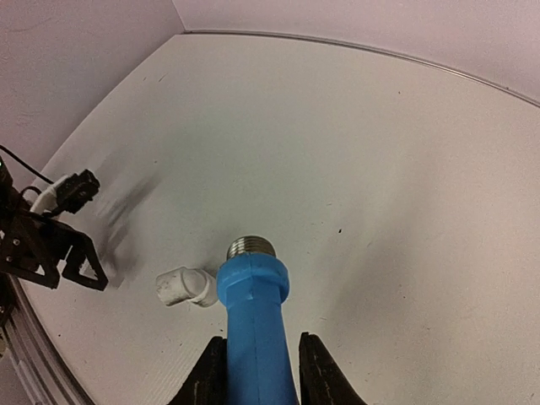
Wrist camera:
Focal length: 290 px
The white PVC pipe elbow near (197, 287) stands 5.1 cm high.
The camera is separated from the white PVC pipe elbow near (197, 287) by 28.2 cm.
